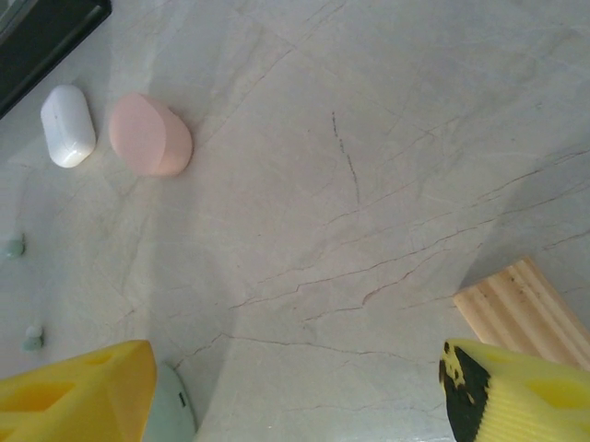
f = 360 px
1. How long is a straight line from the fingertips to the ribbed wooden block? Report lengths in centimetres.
roughly 8.2 cm
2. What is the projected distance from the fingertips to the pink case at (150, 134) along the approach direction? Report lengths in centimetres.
roughly 13.9 cm
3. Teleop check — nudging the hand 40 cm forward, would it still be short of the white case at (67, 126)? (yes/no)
no
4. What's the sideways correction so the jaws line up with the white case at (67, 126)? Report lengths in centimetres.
left by 16.5 cm
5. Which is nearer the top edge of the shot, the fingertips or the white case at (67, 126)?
the white case at (67, 126)
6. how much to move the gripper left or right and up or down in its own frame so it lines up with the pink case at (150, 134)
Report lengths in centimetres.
left by 8.2 cm / up by 2.6 cm
